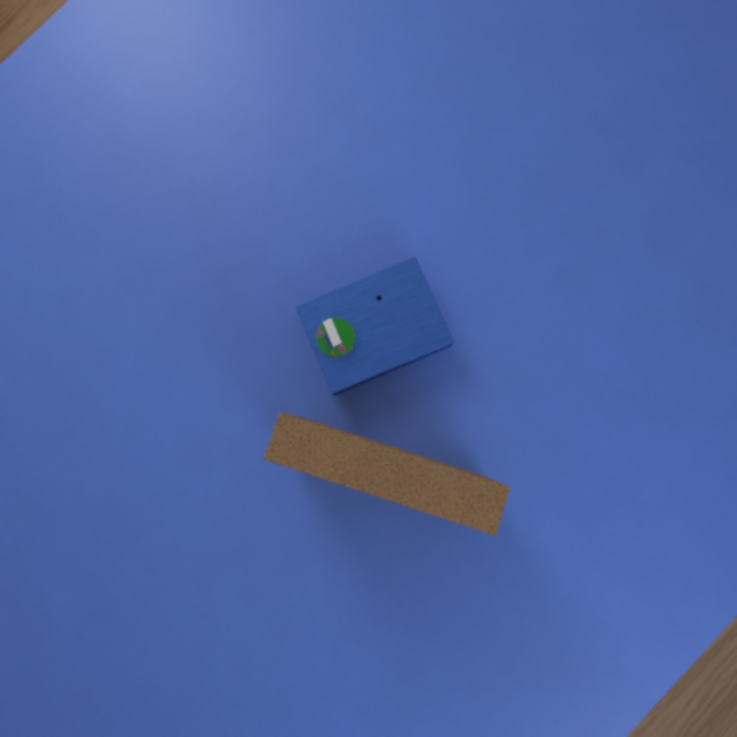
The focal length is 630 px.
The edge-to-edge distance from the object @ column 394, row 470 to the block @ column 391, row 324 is 3.7 centimeters.
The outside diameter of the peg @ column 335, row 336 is 4.7 centimeters.
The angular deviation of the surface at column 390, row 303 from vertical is 90°.
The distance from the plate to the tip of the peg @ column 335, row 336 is 0.8 centimeters.
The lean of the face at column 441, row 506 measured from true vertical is 90°.
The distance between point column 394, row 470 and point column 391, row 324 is 21.6 centimeters.
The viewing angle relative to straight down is 7°.
